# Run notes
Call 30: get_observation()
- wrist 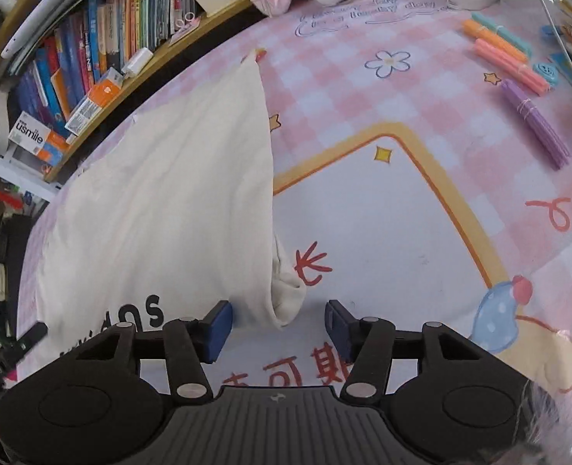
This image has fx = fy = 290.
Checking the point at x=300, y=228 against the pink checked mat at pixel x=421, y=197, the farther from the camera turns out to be the point at x=300, y=228.
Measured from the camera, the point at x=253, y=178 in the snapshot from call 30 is 17.0 cm away.
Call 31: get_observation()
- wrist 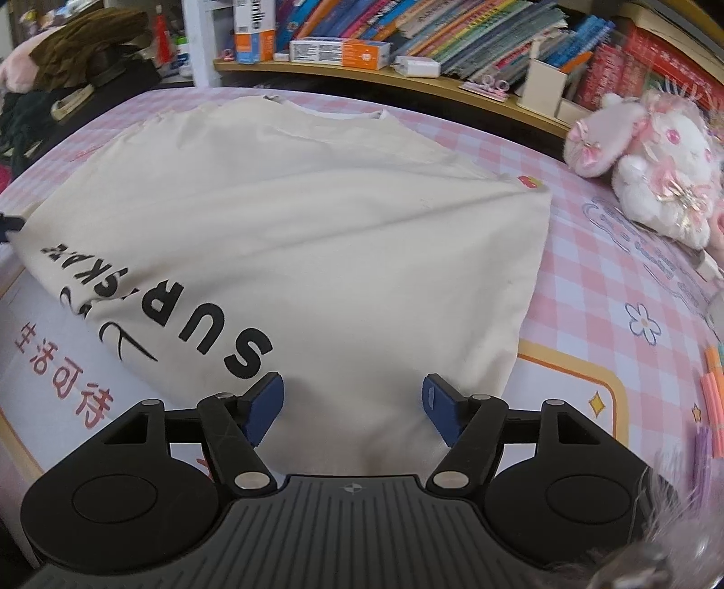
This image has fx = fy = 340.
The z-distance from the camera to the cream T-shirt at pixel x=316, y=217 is 23.0 cm.
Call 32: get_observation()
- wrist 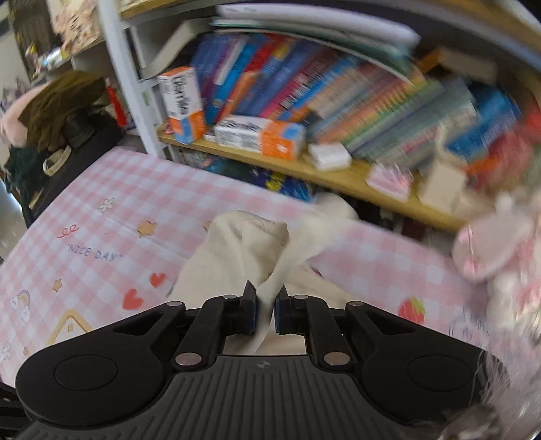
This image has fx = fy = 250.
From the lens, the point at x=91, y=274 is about 32.5 cm away.
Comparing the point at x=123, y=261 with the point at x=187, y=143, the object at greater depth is the point at x=187, y=143.
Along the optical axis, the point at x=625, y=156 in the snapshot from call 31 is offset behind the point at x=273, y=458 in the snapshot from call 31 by 12.0 cm.
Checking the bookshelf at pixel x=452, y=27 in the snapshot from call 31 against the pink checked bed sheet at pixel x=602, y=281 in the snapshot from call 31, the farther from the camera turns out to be the bookshelf.
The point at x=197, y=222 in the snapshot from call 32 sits 37.3 cm from the camera.
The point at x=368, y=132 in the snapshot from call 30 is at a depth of 19.5 cm.
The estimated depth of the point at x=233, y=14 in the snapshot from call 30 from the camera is 34.9 cm.
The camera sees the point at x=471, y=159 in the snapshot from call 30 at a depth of 15.3 cm.
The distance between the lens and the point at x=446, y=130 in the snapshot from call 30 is 16.8 cm.
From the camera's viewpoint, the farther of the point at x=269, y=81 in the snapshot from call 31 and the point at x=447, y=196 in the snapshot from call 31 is the point at x=269, y=81 in the snapshot from call 31.
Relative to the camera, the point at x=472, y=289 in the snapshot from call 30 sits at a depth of 13.0 cm.
